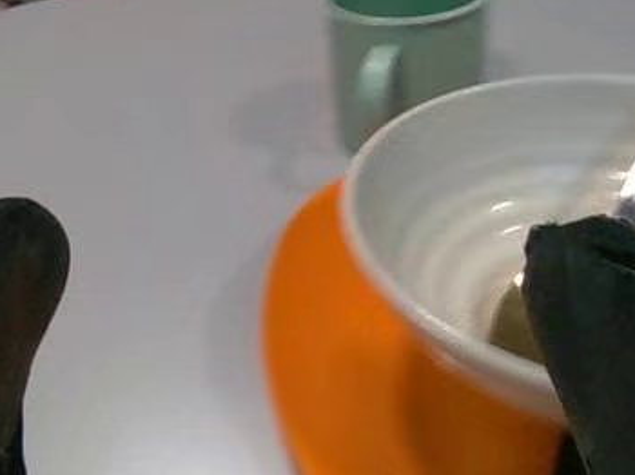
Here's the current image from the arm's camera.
The 3D distance between point <548, 303> and point <238, 145> comes to 313 mm.
In this image, the depth of point <224, 417> is roughly 254 mm.
The camera sees point <548, 303> at a depth of 99 mm.
Point <238, 145> has a depth from the camera of 398 mm.
From where the picture was taken, point <233, 354> is about 275 mm away.
The depth at point <430, 229> is 267 mm.
